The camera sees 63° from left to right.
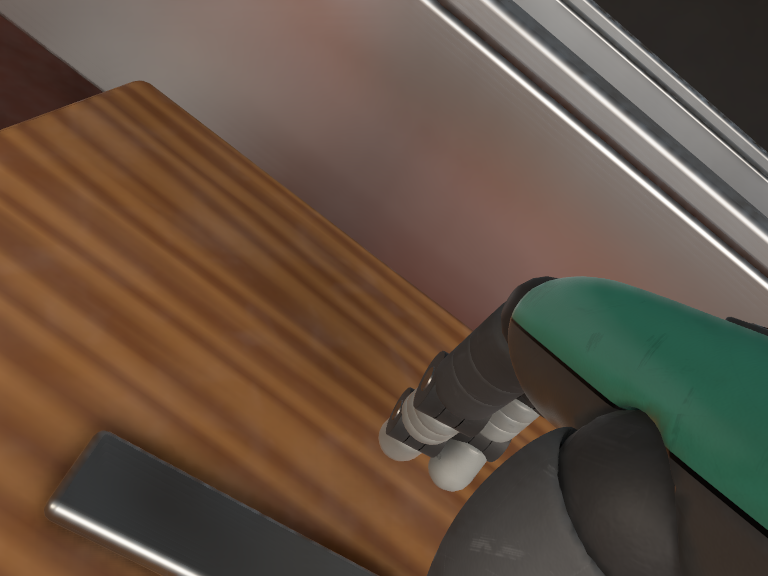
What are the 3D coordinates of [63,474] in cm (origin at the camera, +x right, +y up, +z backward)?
(-10.9, -6.3, -21.3)

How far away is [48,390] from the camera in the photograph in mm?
229

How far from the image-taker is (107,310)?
0.878ft

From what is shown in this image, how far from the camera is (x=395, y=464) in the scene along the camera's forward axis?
12.06 inches

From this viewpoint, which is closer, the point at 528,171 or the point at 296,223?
the point at 296,223

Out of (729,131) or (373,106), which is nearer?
(373,106)

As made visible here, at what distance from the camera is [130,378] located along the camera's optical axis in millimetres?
252

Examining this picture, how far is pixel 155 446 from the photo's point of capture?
239 mm

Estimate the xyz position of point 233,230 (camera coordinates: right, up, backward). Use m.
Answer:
(-0.084, 0.032, -0.352)

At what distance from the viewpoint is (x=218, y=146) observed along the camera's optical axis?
0.399 m

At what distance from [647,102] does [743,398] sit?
5.025 ft

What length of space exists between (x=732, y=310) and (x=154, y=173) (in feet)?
1.934

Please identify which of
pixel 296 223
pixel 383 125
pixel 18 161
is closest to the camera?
pixel 18 161

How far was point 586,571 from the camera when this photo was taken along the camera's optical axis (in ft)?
0.282

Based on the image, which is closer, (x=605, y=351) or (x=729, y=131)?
(x=605, y=351)

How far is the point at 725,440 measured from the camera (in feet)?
0.258

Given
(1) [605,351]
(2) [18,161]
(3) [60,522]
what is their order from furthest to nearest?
(2) [18,161], (3) [60,522], (1) [605,351]

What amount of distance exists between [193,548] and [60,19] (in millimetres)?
672

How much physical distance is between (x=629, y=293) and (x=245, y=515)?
0.551 ft

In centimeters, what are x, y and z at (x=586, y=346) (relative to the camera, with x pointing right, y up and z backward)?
(3.7, -1.1, -11.5)

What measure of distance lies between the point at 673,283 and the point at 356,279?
41.9 centimetres

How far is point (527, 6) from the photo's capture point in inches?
55.24

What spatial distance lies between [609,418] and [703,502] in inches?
0.89
